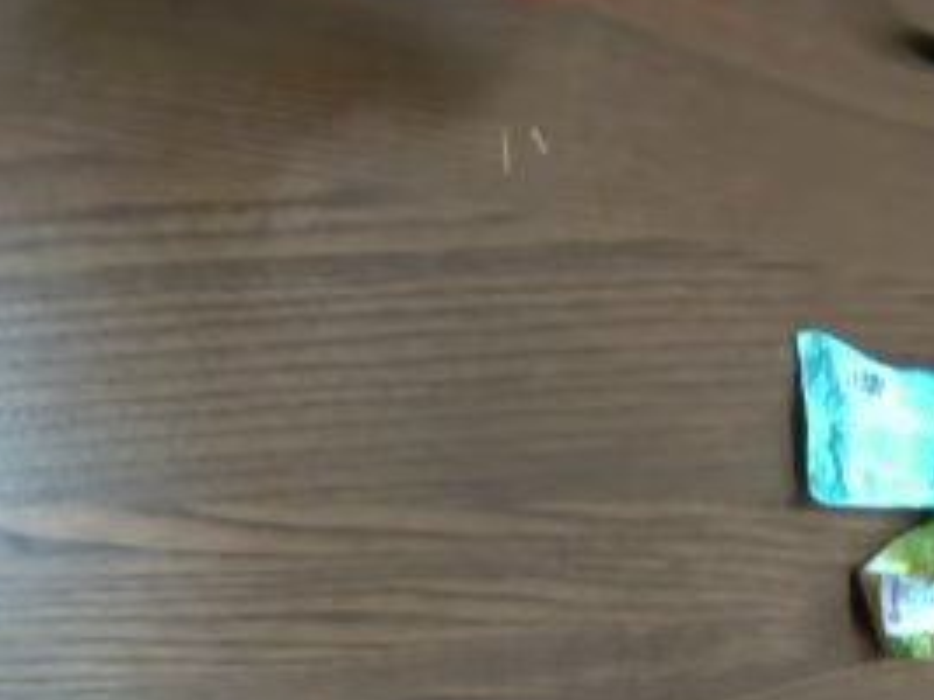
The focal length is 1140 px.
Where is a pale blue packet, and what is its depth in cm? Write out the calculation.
Location: (911, 453)
Edge pixels: (905, 505), (911, 369)
Apparent span = sqrt((911 - 905)**2 + (505 - 369)**2) = 136 px
Real span ~ 6.6 cm
Depth = focal length * real span / apparent span = 1140 * 6.6 / 136 = 55.3 cm
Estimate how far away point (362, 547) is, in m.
0.414
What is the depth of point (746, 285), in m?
0.529
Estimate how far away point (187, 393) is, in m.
0.387
